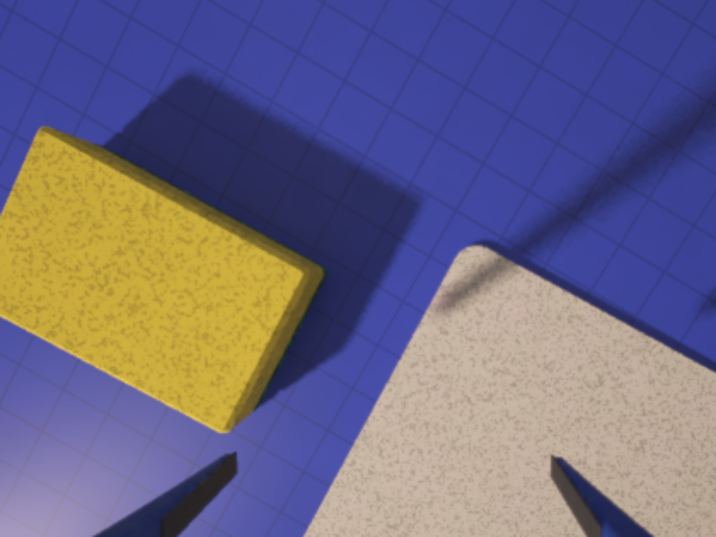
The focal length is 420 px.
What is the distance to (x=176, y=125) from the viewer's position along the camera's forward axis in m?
0.181

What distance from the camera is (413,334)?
0.536ft

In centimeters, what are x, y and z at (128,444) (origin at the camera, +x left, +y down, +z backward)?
(9.3, 7.4, -18.6)

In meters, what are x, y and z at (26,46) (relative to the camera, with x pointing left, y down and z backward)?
(0.124, -0.083, -0.191)

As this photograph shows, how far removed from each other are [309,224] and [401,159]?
0.144 feet

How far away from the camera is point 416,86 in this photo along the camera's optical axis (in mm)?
163

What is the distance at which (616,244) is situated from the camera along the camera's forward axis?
0.149 meters

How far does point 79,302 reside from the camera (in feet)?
0.520

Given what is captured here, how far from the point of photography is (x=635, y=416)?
14.5cm

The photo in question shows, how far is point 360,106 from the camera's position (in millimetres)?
167

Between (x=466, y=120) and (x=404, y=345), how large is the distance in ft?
0.296

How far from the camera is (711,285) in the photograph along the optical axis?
142mm
